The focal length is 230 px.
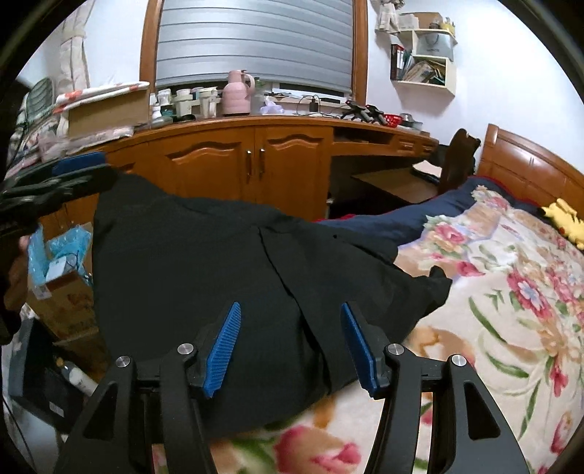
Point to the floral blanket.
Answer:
(511, 310)

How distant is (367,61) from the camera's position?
1310mm

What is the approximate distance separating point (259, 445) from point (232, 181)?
0.902 meters

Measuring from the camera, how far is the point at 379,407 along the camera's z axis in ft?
0.445

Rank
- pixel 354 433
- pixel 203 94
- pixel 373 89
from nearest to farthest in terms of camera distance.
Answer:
1. pixel 354 433
2. pixel 203 94
3. pixel 373 89

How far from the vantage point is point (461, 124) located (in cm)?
114.9

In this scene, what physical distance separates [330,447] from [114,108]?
946mm

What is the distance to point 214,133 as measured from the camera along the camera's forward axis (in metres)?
0.747

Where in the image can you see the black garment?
(219, 255)

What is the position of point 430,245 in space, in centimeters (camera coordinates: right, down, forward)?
(23.0, -1.1, 33.9)

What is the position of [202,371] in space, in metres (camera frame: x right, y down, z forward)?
(-0.028, 0.038, 0.065)

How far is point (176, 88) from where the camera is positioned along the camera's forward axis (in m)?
0.937

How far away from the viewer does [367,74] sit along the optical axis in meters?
1.386

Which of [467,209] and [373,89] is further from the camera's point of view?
[373,89]

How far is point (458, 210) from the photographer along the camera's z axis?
0.549m

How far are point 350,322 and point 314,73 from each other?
170.8 cm

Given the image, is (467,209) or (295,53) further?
(295,53)

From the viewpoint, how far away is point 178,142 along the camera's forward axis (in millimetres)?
694

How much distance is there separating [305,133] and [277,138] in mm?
141
